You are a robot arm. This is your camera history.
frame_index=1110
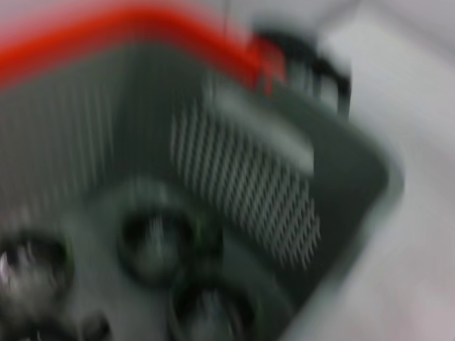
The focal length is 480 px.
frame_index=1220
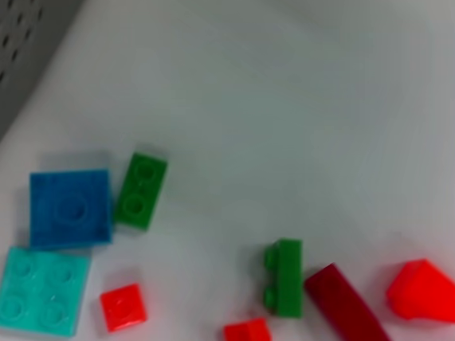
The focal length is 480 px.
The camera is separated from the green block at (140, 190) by 20.3 cm.
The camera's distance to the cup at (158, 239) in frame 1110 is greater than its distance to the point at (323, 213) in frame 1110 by 7.1 cm.
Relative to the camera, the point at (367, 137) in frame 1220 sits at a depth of 22.8 cm.
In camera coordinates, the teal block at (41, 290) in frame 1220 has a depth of 18.9 cm.
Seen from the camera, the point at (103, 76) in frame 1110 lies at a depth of 40.2 cm.
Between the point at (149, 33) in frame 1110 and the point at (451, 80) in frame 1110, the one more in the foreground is the point at (149, 33) in frame 1110.
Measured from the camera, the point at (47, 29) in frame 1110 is 34.6 cm away.
